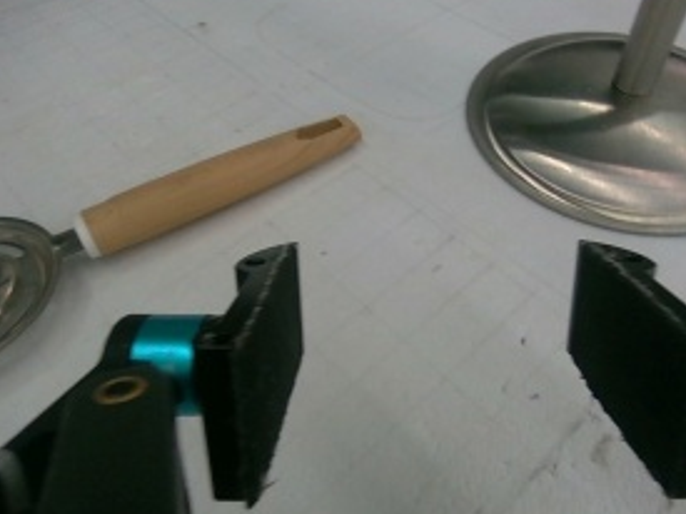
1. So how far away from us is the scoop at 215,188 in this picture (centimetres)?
21.9 cm
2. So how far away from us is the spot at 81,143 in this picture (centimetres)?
26.8 cm
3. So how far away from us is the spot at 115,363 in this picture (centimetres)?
7.8 cm
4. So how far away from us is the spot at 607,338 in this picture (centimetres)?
8.8 cm
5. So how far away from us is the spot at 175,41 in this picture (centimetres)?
32.1 cm
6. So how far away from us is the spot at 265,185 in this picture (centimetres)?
23.1 cm
